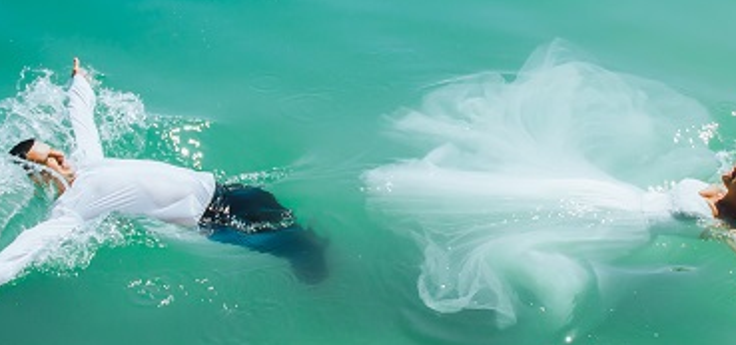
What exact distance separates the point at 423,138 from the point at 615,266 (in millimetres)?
1826

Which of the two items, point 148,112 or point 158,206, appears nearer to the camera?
point 158,206

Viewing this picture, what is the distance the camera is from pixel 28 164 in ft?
20.5

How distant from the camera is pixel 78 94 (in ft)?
23.4

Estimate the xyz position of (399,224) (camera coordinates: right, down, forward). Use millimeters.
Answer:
(234, 384, 6989)

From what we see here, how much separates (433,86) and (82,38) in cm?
336

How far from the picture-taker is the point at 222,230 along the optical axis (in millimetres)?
6632

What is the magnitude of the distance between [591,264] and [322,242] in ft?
6.35

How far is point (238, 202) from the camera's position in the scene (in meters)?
6.72

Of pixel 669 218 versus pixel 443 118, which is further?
pixel 443 118

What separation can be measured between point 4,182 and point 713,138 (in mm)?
5599

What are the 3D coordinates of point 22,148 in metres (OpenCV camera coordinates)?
(-2.28, -0.16, 6.26)

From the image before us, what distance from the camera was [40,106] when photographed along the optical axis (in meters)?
8.10

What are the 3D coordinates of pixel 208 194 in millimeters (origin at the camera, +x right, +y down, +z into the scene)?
(-1117, 155, 6633)

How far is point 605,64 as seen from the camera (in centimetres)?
863

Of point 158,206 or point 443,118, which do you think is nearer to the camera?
point 158,206

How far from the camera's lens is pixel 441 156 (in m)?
7.27

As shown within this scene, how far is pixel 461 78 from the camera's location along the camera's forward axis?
8.38 meters

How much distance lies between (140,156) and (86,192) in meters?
1.33

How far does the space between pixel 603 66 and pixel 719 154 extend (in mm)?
1482

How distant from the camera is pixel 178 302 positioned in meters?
6.70
